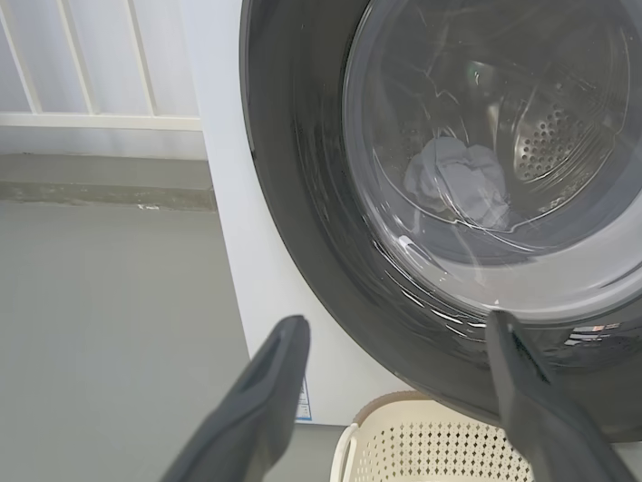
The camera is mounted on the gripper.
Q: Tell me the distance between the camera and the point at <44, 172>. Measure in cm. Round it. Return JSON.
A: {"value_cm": 134}
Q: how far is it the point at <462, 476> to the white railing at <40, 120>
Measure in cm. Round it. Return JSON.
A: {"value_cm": 132}
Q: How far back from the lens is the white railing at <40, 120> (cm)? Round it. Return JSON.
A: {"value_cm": 129}
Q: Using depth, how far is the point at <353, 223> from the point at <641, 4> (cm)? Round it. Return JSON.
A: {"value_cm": 32}
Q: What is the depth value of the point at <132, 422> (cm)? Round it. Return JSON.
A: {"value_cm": 69}
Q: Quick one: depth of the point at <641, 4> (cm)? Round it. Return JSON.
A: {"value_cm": 32}
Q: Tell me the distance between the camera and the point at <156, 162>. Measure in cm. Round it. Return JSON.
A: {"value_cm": 135}
